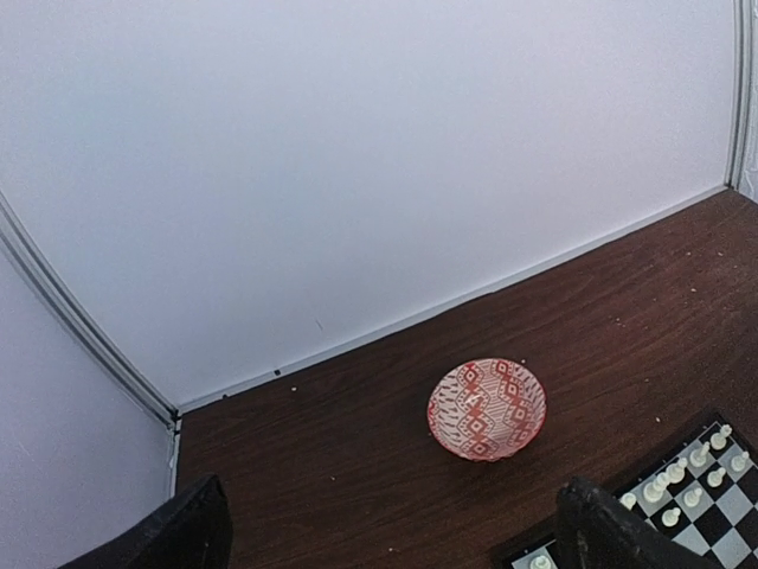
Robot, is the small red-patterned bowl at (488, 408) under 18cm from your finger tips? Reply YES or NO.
NO
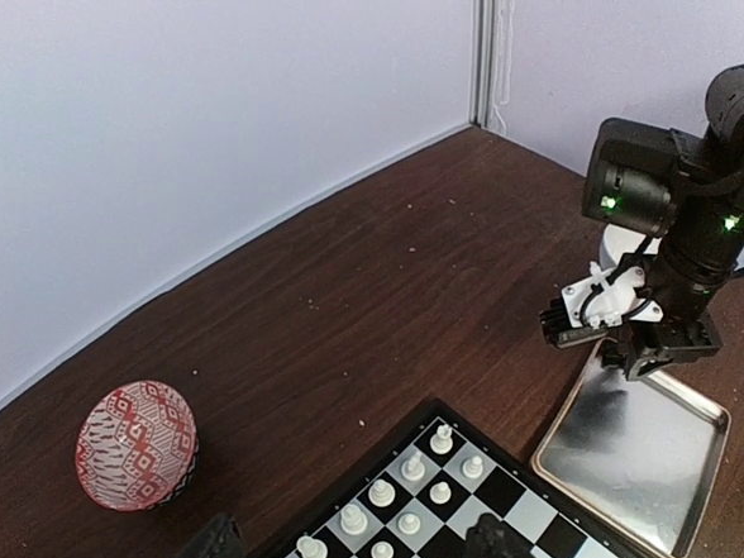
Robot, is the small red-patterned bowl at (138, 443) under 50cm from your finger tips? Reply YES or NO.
YES
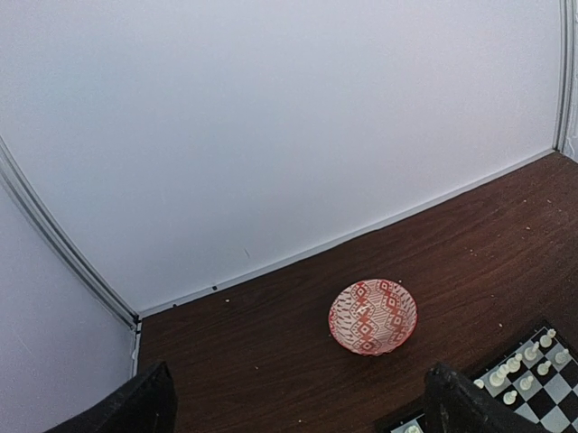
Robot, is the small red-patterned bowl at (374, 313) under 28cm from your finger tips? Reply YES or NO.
NO
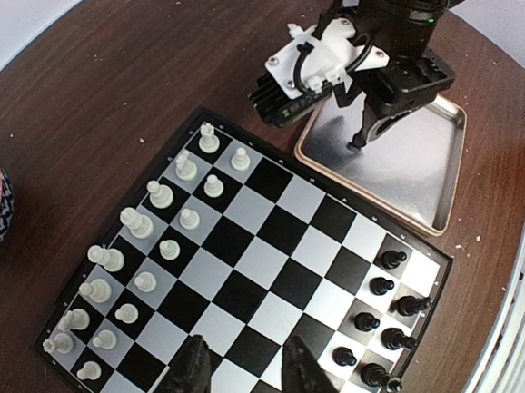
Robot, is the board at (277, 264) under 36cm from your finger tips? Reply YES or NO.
YES
